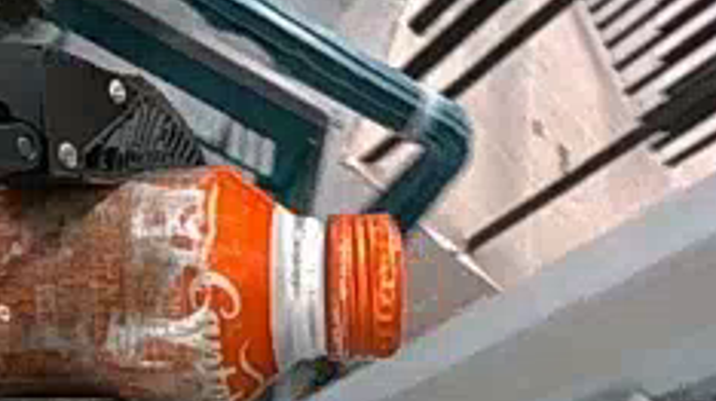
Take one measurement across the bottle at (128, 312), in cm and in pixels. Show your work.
Actual span ≈ 4.8 cm
Edges: (128, 185), (128, 399)
Span in the image = 399 - 185 = 214 px
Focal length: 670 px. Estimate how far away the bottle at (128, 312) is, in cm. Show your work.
Depth = focal length × actual span / span in the image = 670 × 4.8 / 214 = 15.0 cm
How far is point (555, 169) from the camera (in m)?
2.107
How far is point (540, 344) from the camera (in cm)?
33.1
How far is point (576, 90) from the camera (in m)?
2.739
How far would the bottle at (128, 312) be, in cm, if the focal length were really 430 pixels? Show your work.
Depth = focal length × actual span / span in the image = 430 × 4.8 / 214 = 9.6 cm
